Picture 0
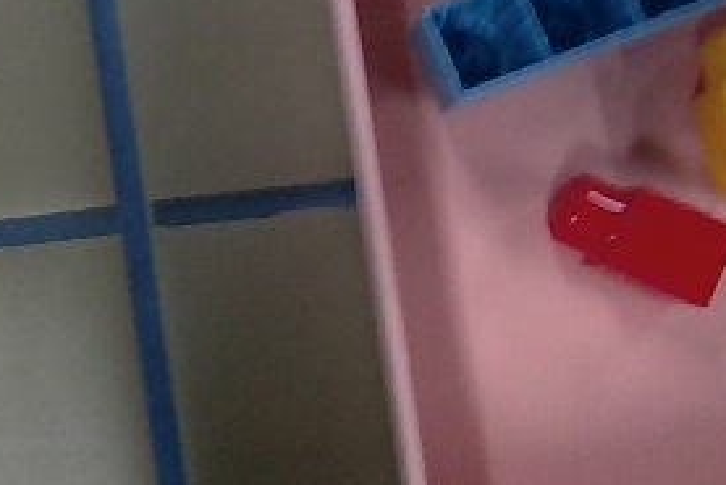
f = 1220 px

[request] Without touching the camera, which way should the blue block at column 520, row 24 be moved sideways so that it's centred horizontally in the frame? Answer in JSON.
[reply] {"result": "left"}
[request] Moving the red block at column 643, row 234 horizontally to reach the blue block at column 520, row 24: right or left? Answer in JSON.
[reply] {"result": "left"}
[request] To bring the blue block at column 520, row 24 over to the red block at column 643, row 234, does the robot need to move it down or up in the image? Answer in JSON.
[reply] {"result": "down"}
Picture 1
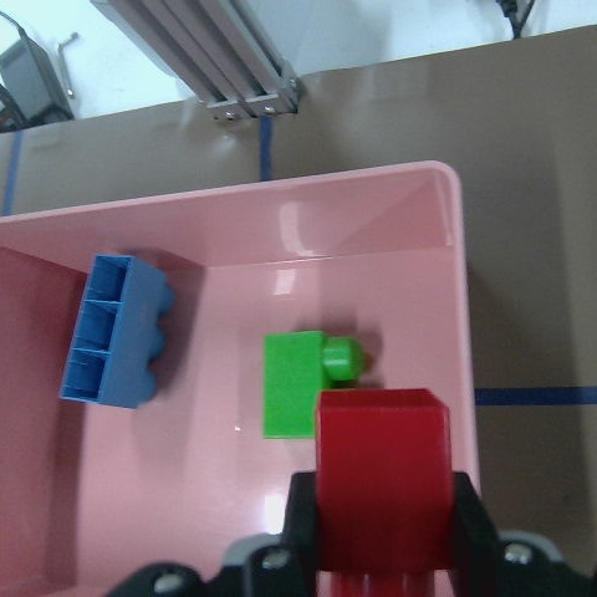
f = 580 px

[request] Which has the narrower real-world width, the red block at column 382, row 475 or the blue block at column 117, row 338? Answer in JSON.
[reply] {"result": "red block"}
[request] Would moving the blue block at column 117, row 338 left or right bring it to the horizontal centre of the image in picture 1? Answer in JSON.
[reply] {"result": "right"}
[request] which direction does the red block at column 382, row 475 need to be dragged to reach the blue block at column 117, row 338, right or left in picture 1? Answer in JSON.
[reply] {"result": "left"}
